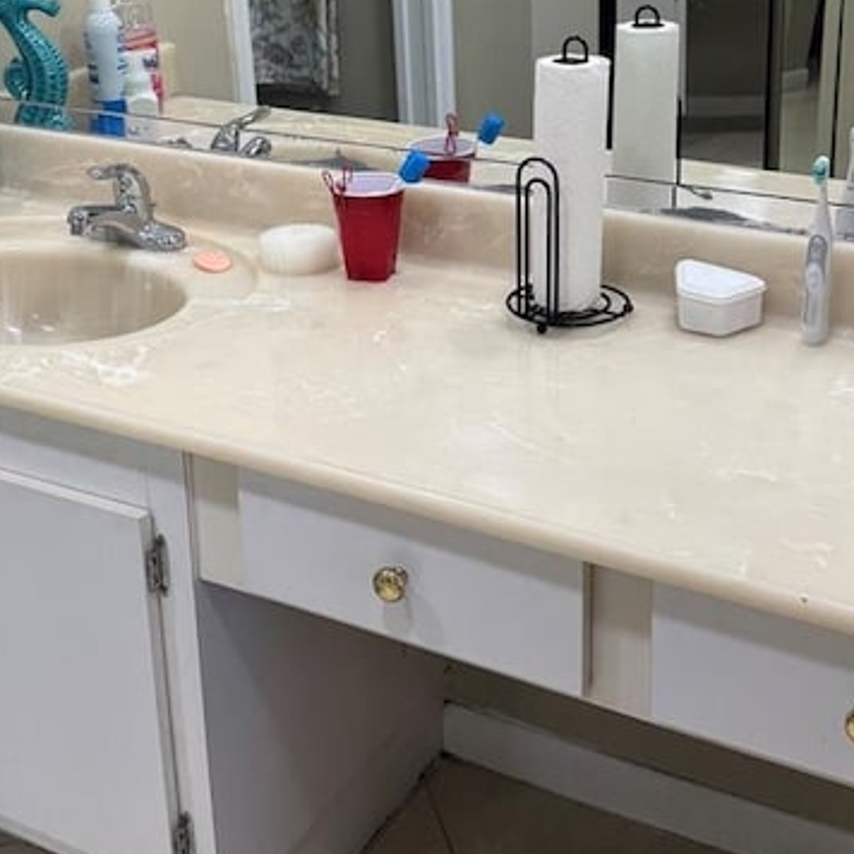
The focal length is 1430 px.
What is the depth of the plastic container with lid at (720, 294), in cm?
155.8
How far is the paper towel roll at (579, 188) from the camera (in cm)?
153.8
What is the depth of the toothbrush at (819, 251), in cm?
152.8
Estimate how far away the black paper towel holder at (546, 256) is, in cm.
157.9
